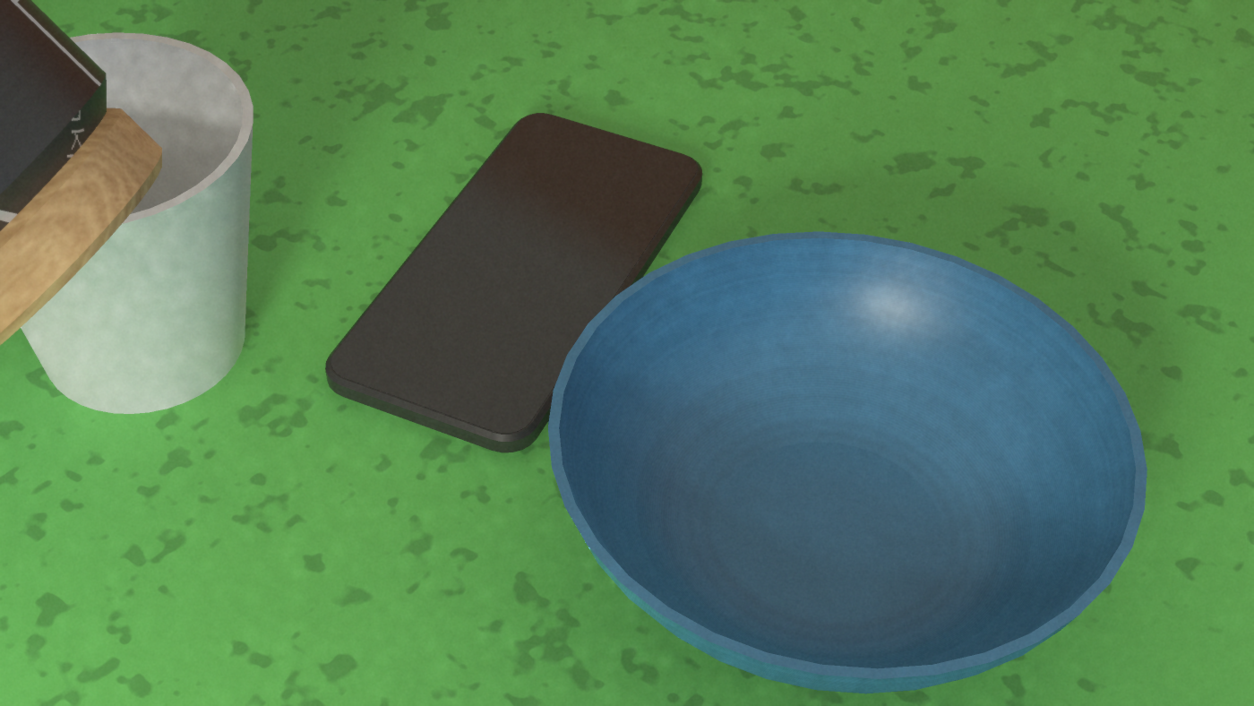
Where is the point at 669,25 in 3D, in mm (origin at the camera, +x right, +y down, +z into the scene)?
(17, -128, 700)

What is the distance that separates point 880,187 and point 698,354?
0.13 meters

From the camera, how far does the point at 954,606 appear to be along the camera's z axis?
0.50 m

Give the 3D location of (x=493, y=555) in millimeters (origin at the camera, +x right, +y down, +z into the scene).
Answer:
(-38, 58, 515)

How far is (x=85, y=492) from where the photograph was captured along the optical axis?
1.733 ft

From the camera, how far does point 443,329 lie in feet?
1.86

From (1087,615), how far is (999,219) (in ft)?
0.55

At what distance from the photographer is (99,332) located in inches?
20.32

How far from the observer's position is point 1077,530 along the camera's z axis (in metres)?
0.49

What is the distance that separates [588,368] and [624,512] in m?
0.04

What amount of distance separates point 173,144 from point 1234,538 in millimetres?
343

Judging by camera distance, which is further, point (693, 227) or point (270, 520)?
point (693, 227)

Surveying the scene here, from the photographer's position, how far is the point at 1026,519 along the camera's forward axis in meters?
0.51

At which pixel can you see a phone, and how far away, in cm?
(513,280), 58.4 cm

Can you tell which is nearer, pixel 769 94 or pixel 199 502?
pixel 199 502

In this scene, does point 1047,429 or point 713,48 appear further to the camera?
point 713,48

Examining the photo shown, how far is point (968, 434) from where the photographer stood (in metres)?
0.54

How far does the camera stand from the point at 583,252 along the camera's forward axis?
0.59 metres
